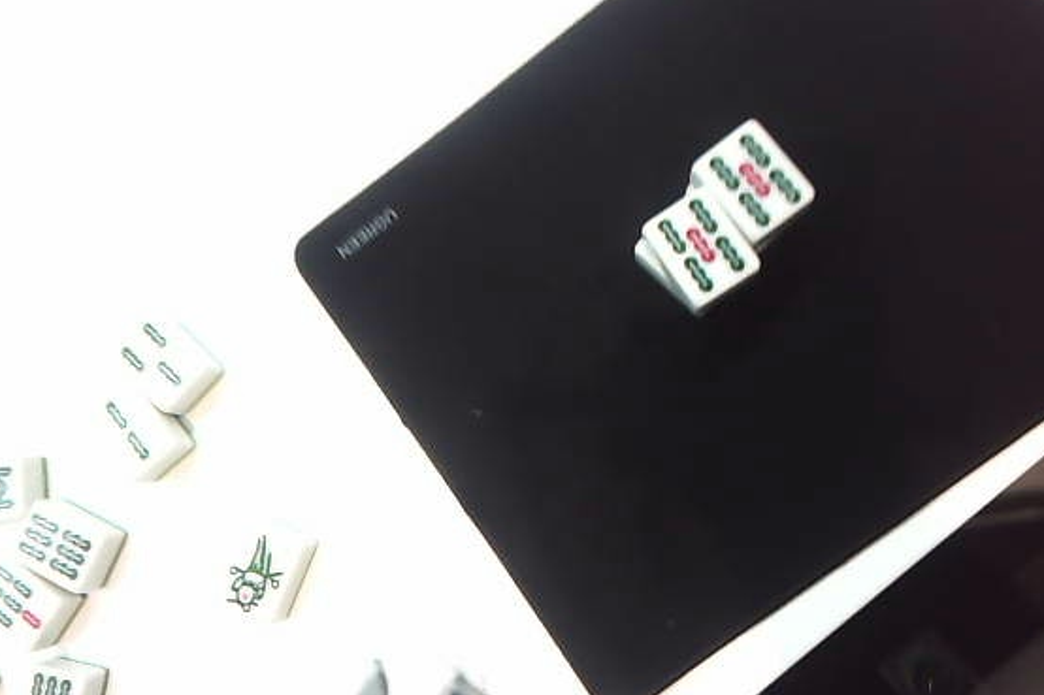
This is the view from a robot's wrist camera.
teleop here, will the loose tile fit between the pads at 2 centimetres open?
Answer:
no
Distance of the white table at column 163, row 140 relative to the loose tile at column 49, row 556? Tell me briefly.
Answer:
That's roughly 22.9 centimetres.
